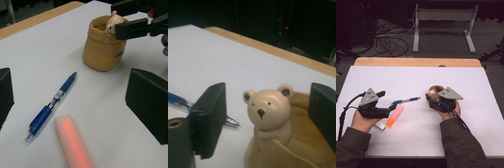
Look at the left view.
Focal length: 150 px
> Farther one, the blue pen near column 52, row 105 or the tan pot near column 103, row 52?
Looks like the tan pot.
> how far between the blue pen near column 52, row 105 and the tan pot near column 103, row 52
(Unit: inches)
Roughly 5.1 in.
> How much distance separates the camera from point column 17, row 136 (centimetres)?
That's 19.4 cm.
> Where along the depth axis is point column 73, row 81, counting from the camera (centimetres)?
About 27.8 cm from the camera.
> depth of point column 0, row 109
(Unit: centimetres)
Somewhere near 8.0 cm.
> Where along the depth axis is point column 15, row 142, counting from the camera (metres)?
Close to 0.188 m.
